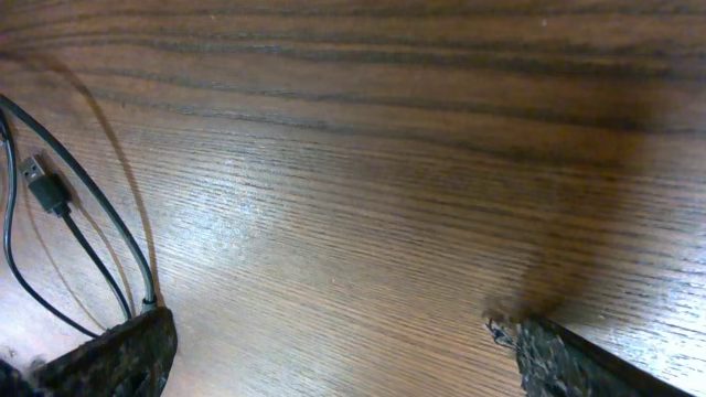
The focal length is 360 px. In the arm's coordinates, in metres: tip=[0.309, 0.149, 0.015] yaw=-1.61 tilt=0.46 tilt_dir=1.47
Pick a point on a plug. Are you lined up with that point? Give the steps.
Plug: pixel (45, 183)
Going straight down, the gripper lands at: (385, 276)
Error right in the image ≈ -0.198 m
Error up in the image ≈ -0.001 m
Image right, in the arm's axes = (cos(yaw), sin(yaw)) = (cos(-1.61), sin(-1.61)) = (-0.039, -0.999)
Image up, in the arm's axes = (-sin(yaw), cos(yaw)) = (0.999, -0.039)
Move = error right * image right + error up * image up = -0.198 * (-0.039, -0.999) + (-0.001) * (0.999, -0.039) = (0.007, 0.198) m
New position = tip + move = (0.309, 0.149) + (0.007, 0.198) = (0.316, 0.347) m
Distance to move = sqrt(0.007^2 + 0.198^2) = 0.198 m
Lined up (within 0.02 m)? 0.198 >= 0.02, so no
